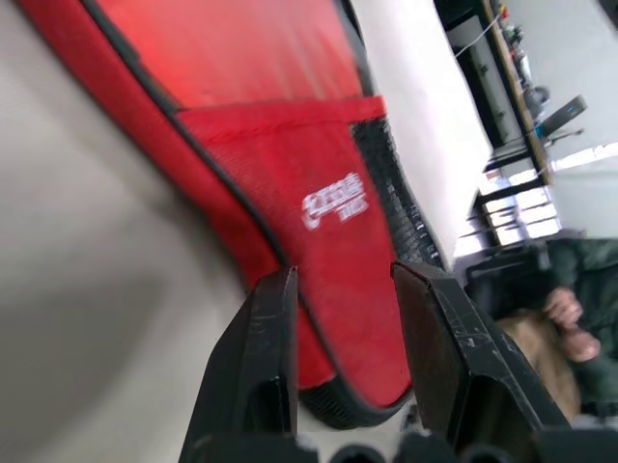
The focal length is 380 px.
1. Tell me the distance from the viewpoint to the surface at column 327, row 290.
14 cm
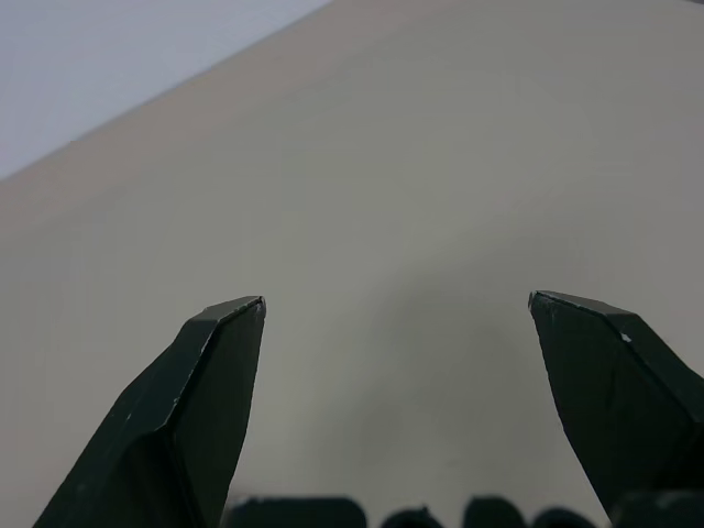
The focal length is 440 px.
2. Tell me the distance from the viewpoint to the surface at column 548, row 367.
9 cm
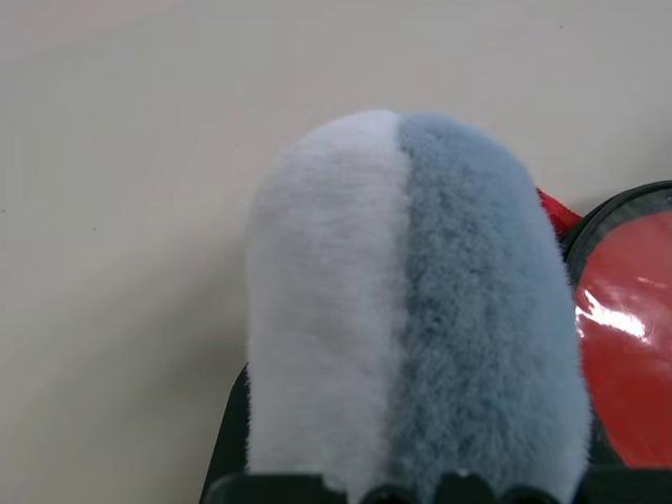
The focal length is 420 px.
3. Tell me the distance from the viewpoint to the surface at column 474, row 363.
6 cm
